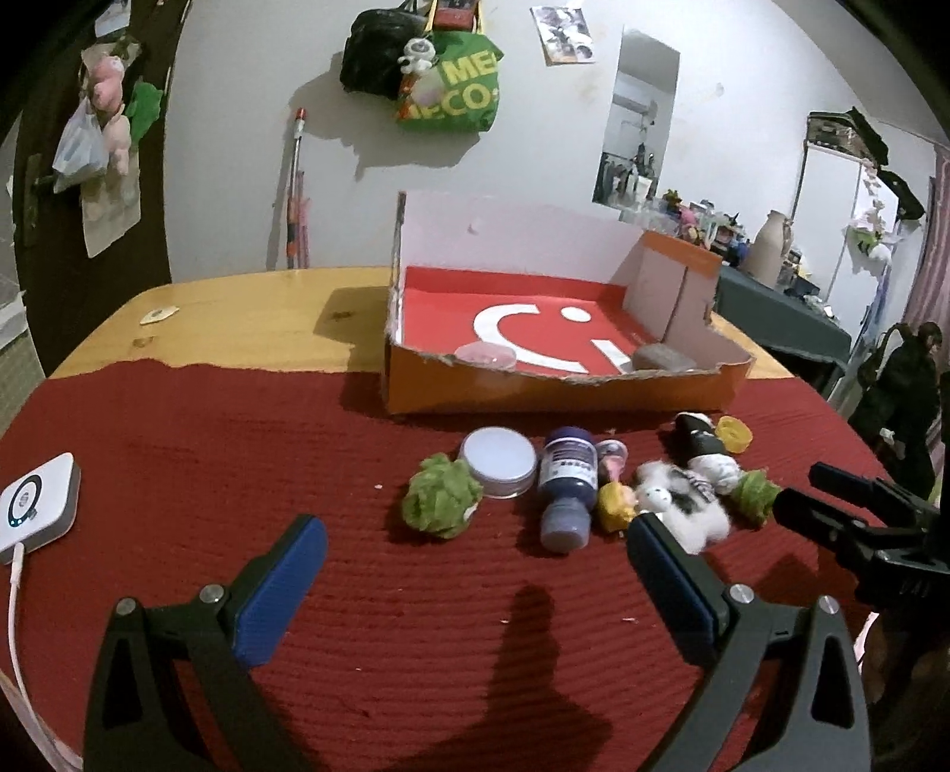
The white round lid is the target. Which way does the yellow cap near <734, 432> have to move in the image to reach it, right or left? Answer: left
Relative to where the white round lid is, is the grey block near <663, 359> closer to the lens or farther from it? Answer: farther
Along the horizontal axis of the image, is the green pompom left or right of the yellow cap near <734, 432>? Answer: left
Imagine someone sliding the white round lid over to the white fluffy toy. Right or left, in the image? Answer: right
